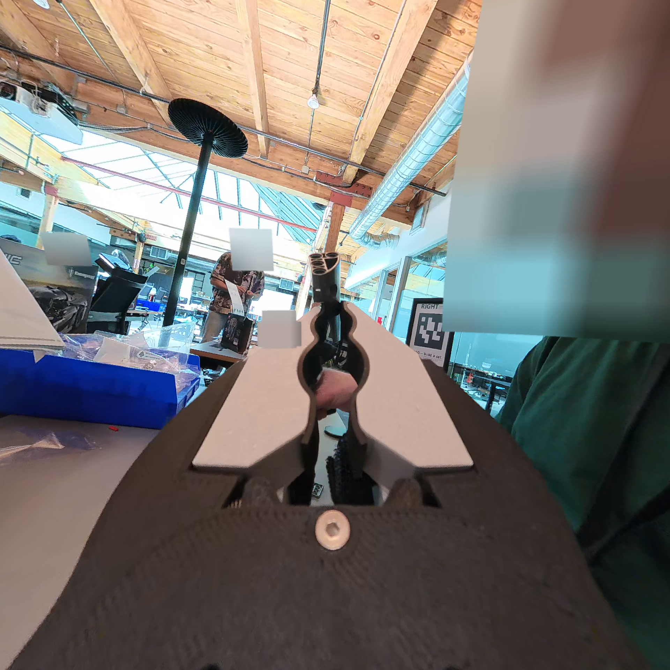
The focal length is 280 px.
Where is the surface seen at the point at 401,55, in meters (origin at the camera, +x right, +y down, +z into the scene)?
(0.521, -2.180, 2.191)

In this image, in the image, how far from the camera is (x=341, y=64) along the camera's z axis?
2.670 meters

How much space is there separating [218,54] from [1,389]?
3878 mm

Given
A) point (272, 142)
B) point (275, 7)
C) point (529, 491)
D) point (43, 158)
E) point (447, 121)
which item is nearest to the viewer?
point (529, 491)

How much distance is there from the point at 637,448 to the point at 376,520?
296 millimetres

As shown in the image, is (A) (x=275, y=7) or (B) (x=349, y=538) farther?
(A) (x=275, y=7)

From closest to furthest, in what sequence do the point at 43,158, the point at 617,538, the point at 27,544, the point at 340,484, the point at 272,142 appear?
the point at 617,538 < the point at 27,544 < the point at 340,484 < the point at 272,142 < the point at 43,158

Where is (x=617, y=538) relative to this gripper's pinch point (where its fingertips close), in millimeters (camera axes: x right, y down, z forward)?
(215, 171, 63)

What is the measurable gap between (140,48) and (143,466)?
14.850 feet

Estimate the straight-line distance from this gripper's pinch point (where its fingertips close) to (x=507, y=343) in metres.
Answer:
4.225

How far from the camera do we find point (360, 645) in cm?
3.8

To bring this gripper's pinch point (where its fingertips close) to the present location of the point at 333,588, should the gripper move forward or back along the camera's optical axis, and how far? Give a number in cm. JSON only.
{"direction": "back", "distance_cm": 10.9}

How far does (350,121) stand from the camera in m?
3.368

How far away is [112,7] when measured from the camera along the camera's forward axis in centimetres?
244.9

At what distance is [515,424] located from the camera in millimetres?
344

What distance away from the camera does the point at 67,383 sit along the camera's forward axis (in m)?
0.439

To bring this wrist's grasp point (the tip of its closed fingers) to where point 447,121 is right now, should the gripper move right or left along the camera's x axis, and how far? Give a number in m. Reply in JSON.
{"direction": "right", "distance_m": 0.812}

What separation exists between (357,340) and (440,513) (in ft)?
0.203

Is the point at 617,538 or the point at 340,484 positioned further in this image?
the point at 340,484

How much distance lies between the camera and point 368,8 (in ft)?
7.123

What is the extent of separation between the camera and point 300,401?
0.260 feet

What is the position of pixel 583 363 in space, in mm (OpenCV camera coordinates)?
(258, 30, 292)

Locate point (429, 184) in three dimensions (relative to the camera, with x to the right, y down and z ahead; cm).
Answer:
(132.0, -210.9, 394.7)

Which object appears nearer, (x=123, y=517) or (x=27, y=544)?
(x=123, y=517)

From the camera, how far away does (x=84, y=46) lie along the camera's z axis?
3147 millimetres

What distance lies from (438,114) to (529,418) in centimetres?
244.7

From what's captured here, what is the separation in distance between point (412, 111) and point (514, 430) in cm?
370.6
